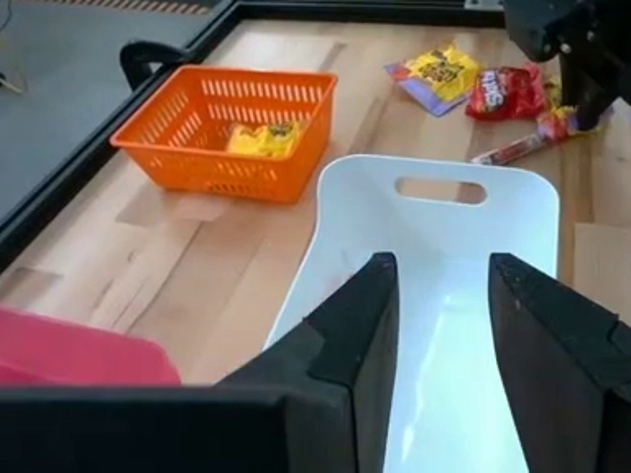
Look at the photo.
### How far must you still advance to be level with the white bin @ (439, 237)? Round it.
22 centimetres

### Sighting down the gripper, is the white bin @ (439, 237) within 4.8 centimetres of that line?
nope

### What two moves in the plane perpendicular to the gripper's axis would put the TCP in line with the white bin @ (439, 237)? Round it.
right by 2 centimetres; down by 10 centimetres

